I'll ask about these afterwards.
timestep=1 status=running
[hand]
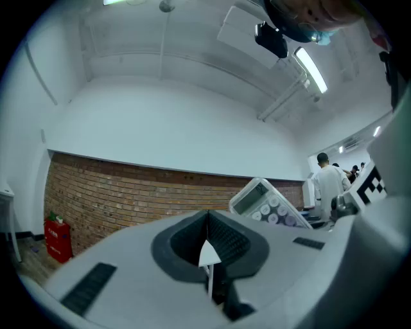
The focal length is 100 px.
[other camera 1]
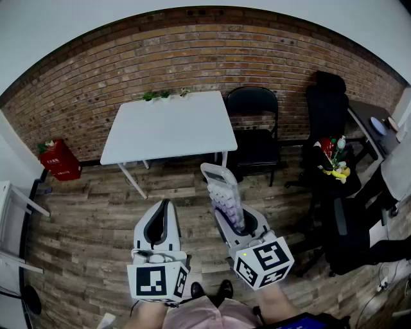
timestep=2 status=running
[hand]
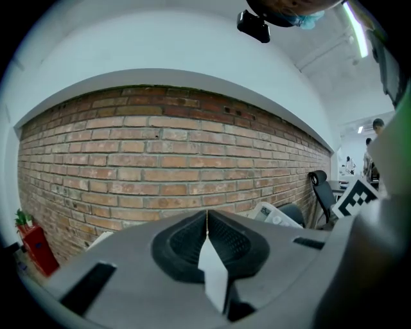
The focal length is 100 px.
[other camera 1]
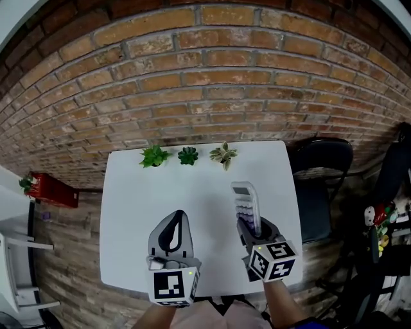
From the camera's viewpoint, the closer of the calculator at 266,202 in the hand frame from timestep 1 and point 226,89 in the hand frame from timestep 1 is the calculator at 266,202 in the hand frame from timestep 1.
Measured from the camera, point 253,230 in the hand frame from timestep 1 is 6.2 centimetres away.
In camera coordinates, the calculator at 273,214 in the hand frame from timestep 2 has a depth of 16.7 centimetres.
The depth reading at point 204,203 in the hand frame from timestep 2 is 41.0 centimetres.
